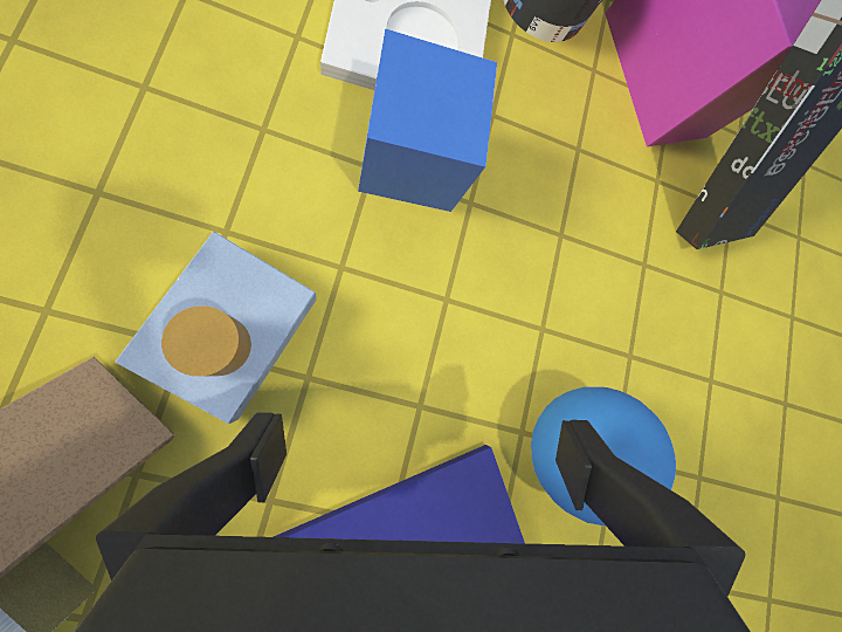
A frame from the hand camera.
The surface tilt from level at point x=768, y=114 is 90 deg.
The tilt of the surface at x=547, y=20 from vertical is 0 deg.
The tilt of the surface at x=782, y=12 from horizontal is 1 deg.
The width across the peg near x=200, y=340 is 0.9 in.
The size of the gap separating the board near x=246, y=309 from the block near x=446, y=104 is 2.2 in.
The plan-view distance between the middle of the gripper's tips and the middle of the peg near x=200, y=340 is 3.0 in.
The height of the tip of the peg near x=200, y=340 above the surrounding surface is 1.0 in.
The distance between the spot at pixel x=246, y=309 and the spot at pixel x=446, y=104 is 4.5 in.
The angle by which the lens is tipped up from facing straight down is 15 deg.
